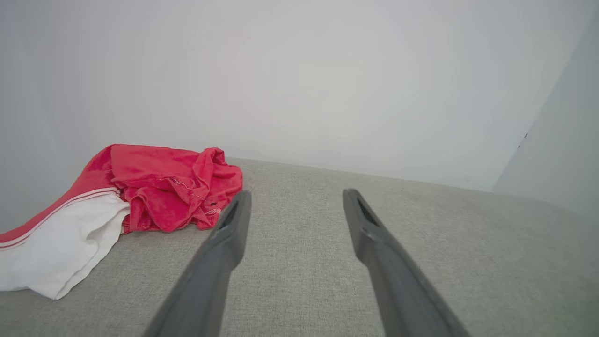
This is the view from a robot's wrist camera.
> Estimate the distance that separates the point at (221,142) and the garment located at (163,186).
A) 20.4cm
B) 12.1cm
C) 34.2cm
C) 34.2cm
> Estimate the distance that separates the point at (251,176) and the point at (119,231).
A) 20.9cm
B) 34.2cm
A) 20.9cm
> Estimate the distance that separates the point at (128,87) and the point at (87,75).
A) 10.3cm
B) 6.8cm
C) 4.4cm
A) 10.3cm
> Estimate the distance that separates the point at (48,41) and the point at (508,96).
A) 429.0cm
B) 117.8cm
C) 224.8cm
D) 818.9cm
B) 117.8cm
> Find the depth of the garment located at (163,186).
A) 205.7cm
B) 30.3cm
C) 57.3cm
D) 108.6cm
B) 30.3cm
